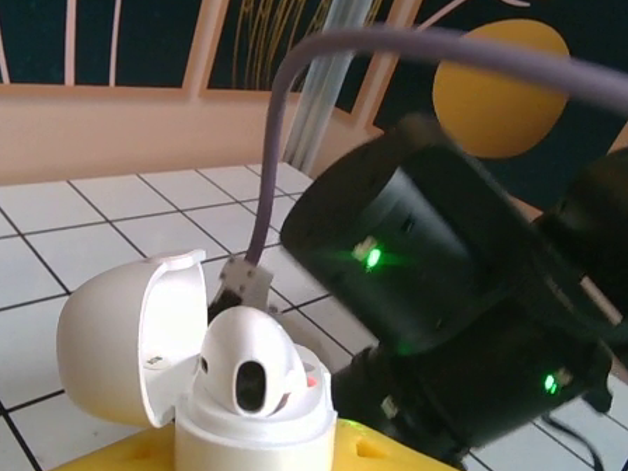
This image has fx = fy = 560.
right or left: where does the white earbud have to go to get to the lid? left
Is the measured width of the white earbud below 2.5 centimeters? yes
